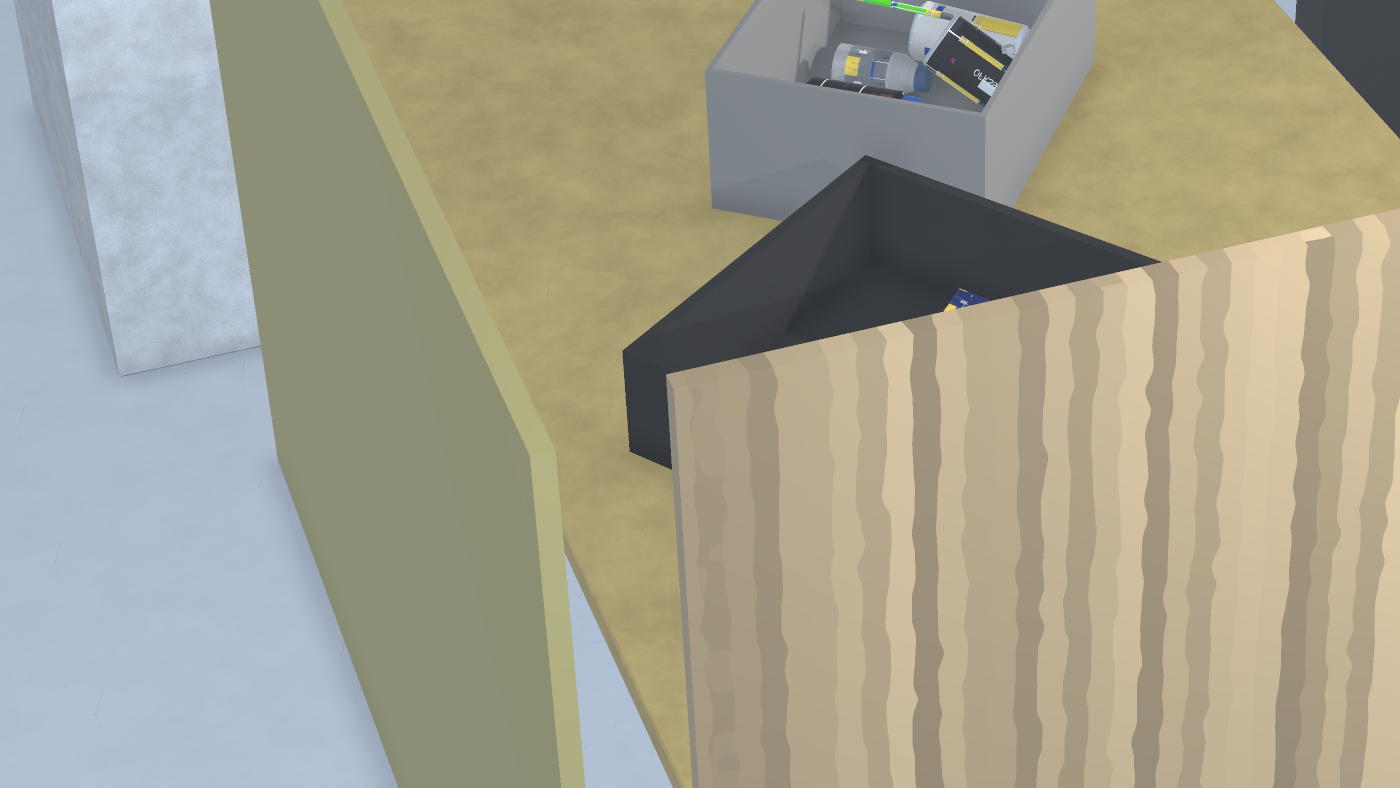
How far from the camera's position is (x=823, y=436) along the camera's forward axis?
8.880 ft

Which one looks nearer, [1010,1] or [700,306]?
[700,306]

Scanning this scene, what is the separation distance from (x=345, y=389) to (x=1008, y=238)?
703 mm

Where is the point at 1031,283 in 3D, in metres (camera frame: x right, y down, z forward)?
(0.328, -0.109, 3.487)

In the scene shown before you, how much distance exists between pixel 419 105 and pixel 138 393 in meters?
0.870

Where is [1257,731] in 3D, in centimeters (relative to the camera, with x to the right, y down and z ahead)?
(48.2, 29.2, 304.7)

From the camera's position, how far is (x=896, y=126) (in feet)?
11.668

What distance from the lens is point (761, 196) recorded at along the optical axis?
12.049 ft

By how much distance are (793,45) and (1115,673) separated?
3.636ft

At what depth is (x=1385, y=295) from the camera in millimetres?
2803

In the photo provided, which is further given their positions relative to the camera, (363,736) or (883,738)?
(363,736)

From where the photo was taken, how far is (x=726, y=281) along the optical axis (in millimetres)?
3393

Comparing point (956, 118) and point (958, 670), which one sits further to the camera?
point (956, 118)

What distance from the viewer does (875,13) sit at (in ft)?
13.021

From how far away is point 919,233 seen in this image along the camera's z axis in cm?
354.8

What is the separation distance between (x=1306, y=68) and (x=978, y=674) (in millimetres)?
1216

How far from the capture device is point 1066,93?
150.04 inches
